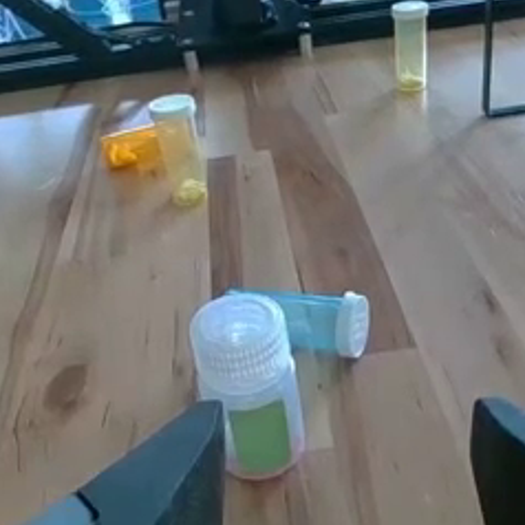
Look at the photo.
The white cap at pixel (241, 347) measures 0.03 metres across.
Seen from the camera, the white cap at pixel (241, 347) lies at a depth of 0.23 metres.
